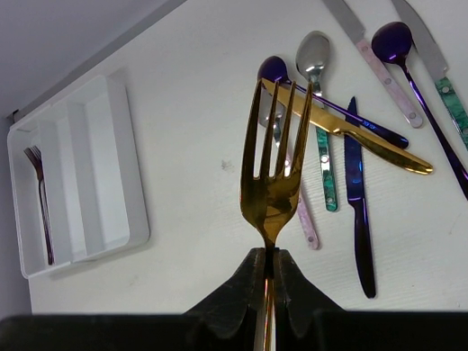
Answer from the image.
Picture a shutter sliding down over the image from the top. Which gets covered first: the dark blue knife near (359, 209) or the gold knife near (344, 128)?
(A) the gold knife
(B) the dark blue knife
A
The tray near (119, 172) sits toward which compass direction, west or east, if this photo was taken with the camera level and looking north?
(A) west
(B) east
A
